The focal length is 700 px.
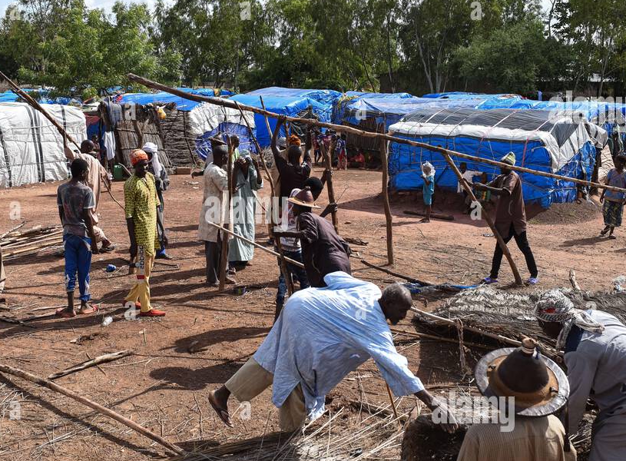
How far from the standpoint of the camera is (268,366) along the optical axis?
14.9 feet

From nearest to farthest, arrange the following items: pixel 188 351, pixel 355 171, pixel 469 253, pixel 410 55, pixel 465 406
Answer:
1. pixel 465 406
2. pixel 188 351
3. pixel 469 253
4. pixel 355 171
5. pixel 410 55

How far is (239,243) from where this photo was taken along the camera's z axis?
377 inches

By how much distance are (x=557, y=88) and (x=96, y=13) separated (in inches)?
1000

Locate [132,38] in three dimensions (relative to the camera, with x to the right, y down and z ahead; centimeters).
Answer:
(-607, -648, 2334)

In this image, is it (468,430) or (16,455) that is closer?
(468,430)

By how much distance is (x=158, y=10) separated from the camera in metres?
42.5

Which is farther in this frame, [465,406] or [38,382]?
[38,382]

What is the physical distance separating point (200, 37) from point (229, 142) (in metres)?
31.6

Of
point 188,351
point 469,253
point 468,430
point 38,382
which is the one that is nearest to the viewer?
point 468,430

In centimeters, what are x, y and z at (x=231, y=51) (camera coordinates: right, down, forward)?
(-462, -1007, 3964)

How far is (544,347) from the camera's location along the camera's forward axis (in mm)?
6027

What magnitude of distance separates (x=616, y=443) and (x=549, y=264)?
311 inches

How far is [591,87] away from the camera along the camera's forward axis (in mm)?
38842

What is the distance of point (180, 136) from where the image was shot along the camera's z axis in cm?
2379

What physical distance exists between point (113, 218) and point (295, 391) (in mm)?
10305

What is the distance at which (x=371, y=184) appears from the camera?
2193cm

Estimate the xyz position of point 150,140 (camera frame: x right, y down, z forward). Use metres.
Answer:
(-5.34, -2.94, 22.72)

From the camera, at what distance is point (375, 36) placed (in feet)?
125

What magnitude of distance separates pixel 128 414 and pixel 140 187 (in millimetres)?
3023

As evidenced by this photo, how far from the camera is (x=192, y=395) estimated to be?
5840mm

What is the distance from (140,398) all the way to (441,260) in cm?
660

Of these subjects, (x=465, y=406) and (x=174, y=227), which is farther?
(x=174, y=227)
